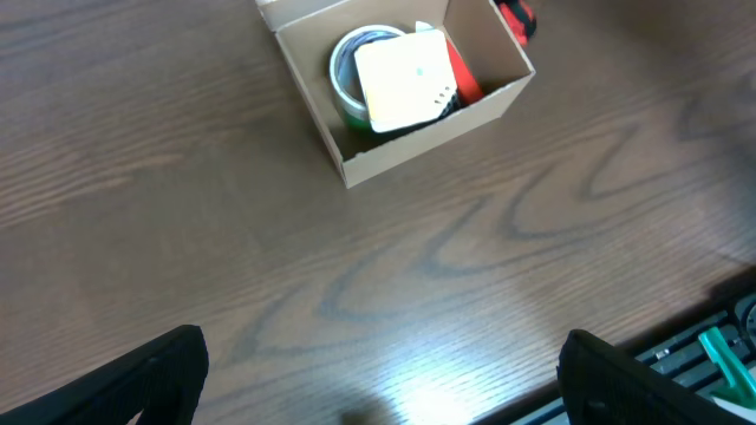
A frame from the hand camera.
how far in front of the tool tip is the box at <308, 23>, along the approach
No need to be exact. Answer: 32 centimetres ahead.
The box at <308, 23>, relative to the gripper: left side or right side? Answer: Left, as far as I can tell.
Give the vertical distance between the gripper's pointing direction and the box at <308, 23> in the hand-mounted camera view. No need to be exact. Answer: 7 centimetres up relative to the gripper axis.
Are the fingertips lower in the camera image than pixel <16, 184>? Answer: Yes.
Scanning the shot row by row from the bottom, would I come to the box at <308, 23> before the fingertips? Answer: No.
